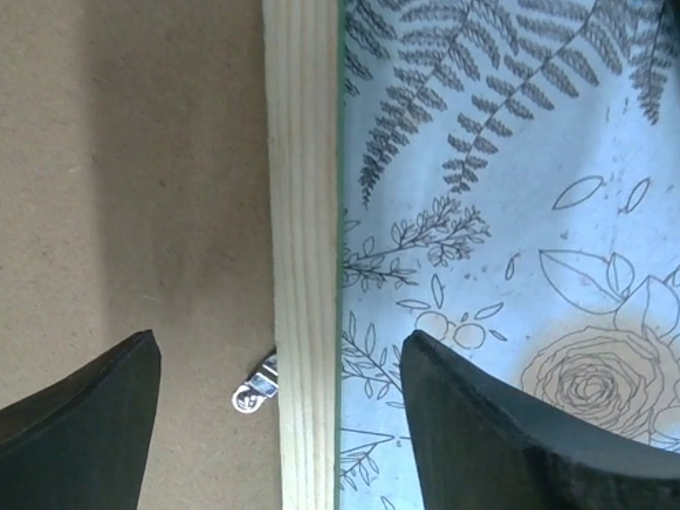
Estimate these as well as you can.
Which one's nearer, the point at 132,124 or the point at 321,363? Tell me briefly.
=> The point at 132,124 is closer to the camera.
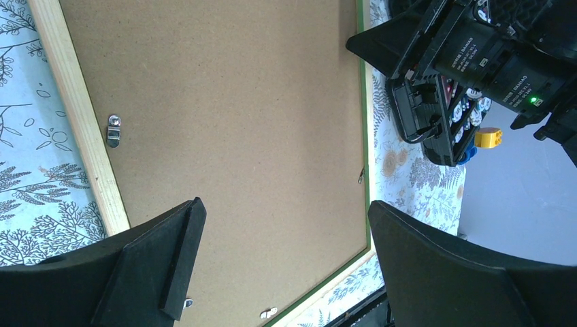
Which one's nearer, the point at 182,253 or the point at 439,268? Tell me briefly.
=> The point at 439,268 is closer to the camera.
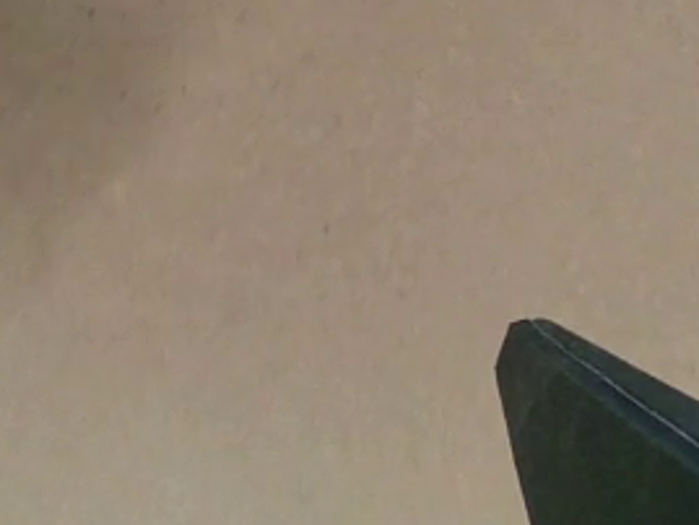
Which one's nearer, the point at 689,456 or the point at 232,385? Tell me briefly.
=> The point at 689,456 is closer to the camera.
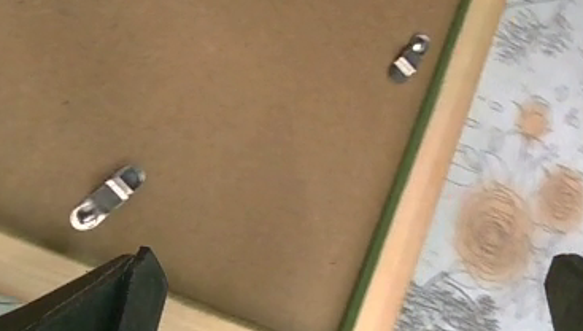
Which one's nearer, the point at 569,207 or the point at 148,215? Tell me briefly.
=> The point at 148,215 is closer to the camera.
